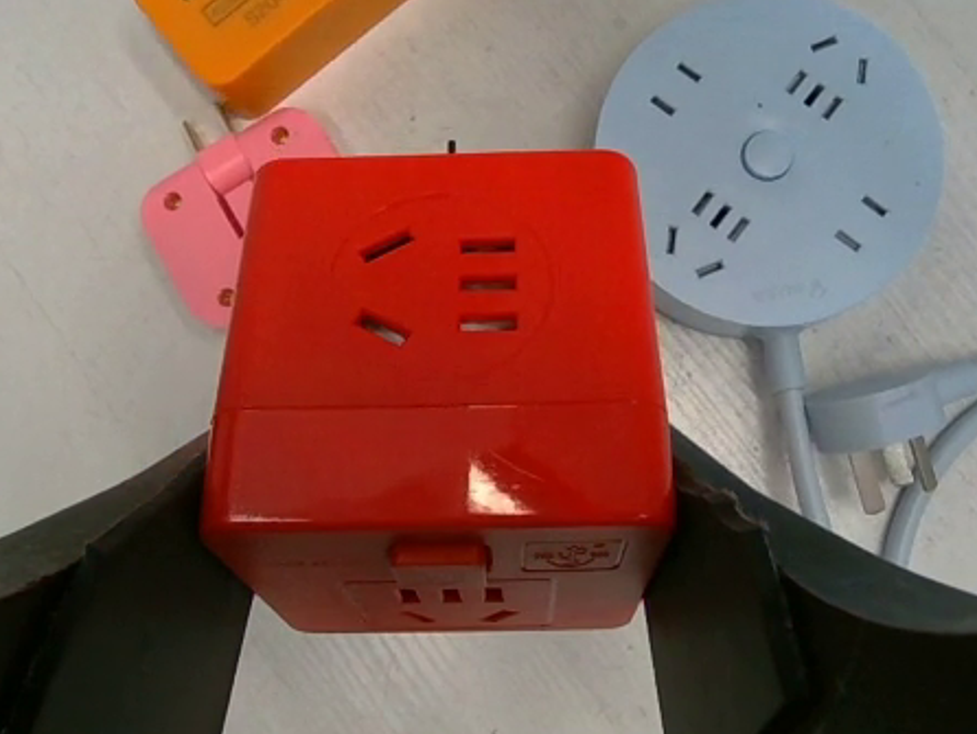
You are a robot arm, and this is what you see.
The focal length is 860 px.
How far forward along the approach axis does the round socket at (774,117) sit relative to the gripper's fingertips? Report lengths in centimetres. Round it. 12 centimetres.
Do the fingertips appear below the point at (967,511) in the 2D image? No.
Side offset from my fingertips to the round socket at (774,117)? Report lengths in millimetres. 88 millimetres to the right.
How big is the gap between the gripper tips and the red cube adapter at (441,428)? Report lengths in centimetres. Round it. 4 centimetres.
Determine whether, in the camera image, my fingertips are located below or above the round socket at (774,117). Below.
